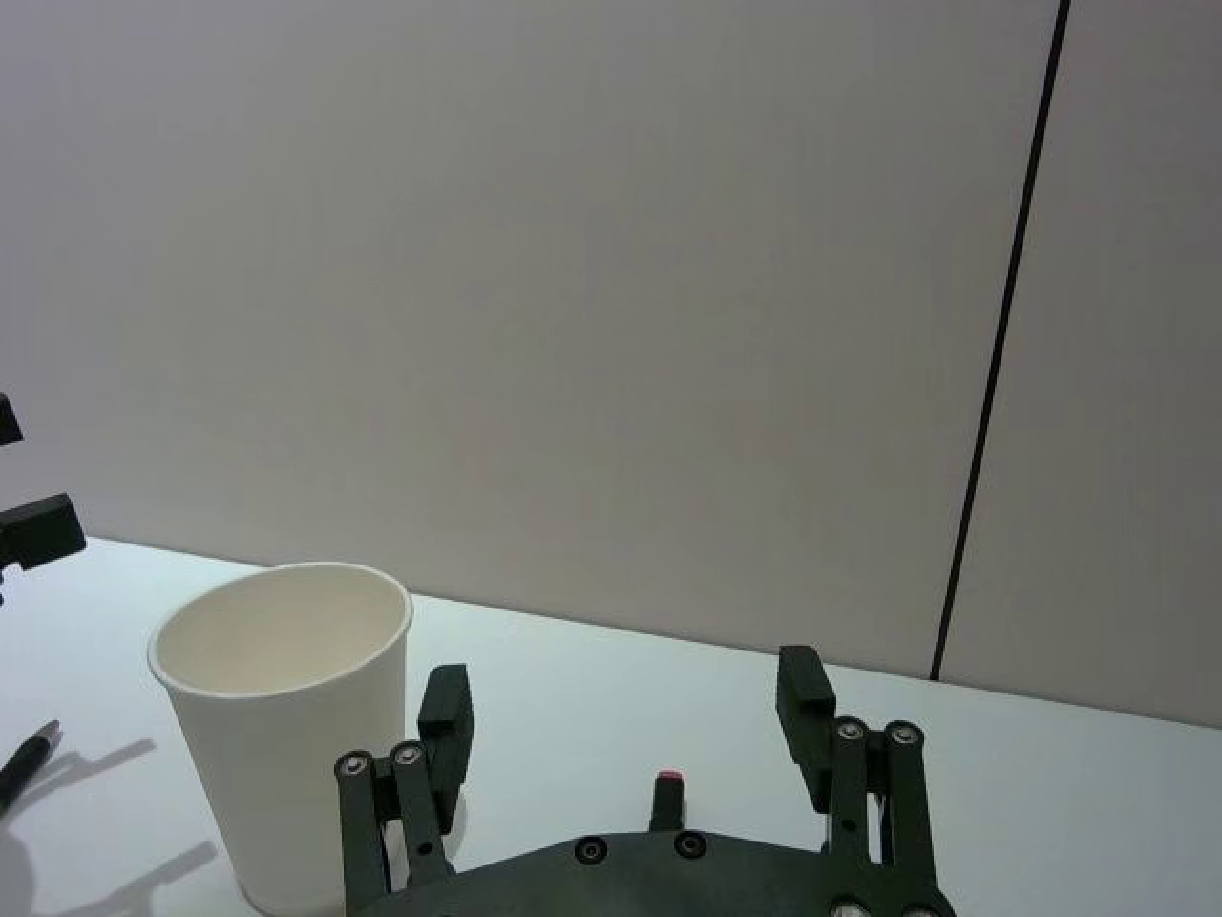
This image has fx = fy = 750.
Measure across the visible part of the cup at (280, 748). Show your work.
Actual size ≈ 7.2 cm
Edge pixels: (201, 781), (403, 699)
Size in pixels = √((403 - 201)² + (781 - 699)²) = 218 px
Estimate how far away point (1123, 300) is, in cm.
33.9
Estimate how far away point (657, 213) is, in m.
0.385
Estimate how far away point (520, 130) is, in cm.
39.0
